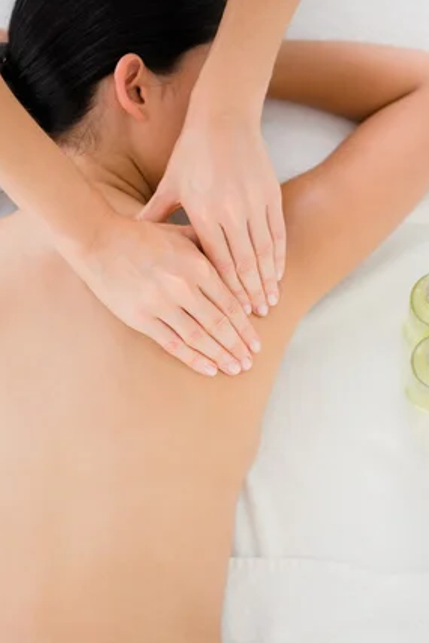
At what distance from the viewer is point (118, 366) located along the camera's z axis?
116cm

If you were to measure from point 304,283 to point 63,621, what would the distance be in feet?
1.73

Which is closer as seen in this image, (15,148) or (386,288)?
(15,148)

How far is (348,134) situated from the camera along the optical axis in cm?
150

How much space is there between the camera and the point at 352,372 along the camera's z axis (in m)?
1.44

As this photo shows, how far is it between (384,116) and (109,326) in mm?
533

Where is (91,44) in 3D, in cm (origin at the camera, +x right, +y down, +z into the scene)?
(-16, -36, 126)

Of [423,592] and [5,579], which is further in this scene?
[423,592]

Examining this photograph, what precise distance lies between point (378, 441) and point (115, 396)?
1.48 feet

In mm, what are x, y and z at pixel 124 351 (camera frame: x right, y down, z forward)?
(-109, 37, 1169)

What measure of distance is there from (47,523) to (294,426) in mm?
435

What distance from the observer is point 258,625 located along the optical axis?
1.34 meters

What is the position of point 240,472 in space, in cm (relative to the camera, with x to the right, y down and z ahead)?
(3, 19, 123)

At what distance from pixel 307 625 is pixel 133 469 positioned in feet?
1.26

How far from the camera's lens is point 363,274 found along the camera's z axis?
1477 mm

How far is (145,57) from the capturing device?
1.26 metres

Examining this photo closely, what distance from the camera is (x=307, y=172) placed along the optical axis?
1.35 metres

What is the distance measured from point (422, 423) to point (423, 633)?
295 mm

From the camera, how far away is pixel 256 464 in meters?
1.40

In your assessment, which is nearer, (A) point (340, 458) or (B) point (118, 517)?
(B) point (118, 517)

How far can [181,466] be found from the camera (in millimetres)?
1164
